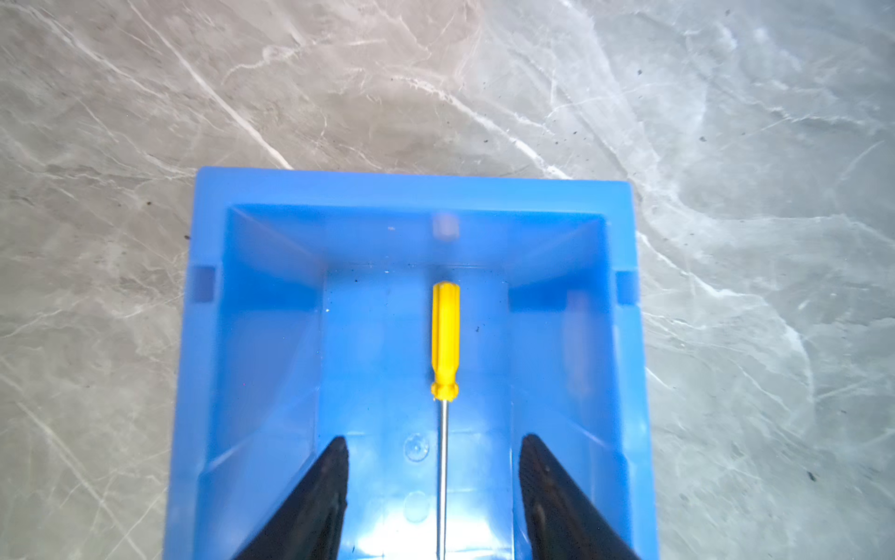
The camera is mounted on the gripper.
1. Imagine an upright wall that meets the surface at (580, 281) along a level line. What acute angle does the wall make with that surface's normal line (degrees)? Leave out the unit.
87
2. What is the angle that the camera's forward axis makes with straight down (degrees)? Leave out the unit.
9
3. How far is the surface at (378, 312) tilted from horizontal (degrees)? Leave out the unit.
1
